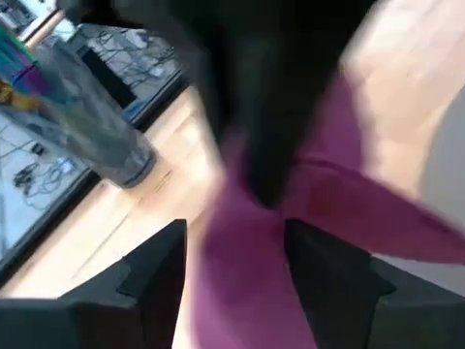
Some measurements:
Using the gripper's own axes, the move from the fingertips to the napkin located at [234, 262] is 0 cm to the left, 1 cm down and 0 cm back.
